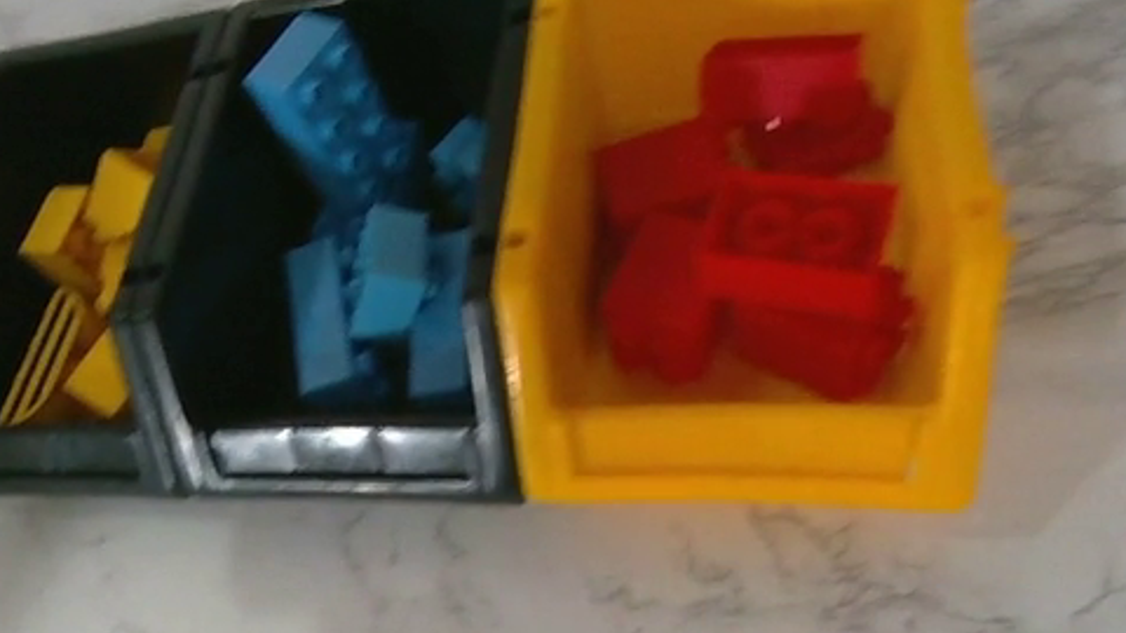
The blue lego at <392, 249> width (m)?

0.024 m.

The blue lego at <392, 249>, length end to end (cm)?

4.4 cm.

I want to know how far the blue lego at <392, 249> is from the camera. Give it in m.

0.301 m.

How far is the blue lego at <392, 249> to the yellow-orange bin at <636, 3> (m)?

0.116 m.

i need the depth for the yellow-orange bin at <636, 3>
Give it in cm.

30.6 cm.

